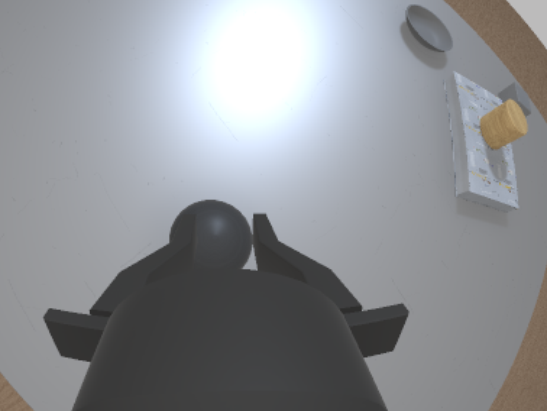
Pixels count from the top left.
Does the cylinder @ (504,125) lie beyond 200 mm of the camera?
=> Yep
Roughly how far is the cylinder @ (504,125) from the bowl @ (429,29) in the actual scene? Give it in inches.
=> 8.0 in
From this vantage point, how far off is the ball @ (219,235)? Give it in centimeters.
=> 19.2 cm
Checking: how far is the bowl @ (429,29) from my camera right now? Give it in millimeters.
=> 395 mm
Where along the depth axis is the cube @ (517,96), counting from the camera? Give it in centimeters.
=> 37.6 cm
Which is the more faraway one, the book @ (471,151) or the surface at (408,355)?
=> The book @ (471,151)
